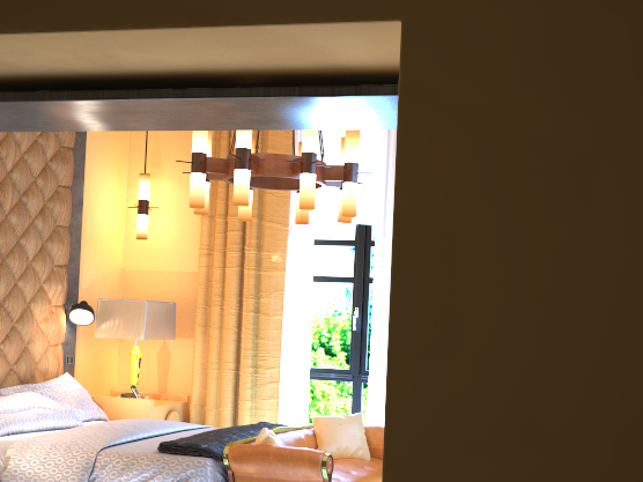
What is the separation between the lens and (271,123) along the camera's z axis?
4223 millimetres

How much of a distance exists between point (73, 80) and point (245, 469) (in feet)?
8.33

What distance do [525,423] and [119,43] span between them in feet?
5.98

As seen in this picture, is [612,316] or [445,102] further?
[445,102]

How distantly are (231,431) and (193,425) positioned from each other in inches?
31.3

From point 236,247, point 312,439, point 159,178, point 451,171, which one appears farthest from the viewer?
point 159,178

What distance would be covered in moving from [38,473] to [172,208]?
318cm

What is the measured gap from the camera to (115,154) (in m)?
8.63

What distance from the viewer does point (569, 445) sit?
275 cm

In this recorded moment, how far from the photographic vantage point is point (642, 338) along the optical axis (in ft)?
8.90

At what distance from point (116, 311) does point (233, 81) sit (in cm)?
433

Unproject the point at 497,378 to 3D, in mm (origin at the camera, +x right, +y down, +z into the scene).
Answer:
(495, 386, 2835)

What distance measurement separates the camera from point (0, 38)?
3.54 m

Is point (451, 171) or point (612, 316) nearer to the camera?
point (612, 316)

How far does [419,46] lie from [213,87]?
4.13ft

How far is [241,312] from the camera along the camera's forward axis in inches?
323

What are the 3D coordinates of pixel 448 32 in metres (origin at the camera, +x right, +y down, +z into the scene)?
(0.37, -0.60, 2.98)

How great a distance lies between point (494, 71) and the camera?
2921mm

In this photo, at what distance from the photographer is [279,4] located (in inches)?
125

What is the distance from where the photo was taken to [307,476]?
560 cm

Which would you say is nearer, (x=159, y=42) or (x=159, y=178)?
(x=159, y=42)

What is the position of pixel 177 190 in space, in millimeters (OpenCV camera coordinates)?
(-1174, -412, 8638)

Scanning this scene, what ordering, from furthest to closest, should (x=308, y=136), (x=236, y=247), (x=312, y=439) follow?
1. (x=236, y=247)
2. (x=312, y=439)
3. (x=308, y=136)
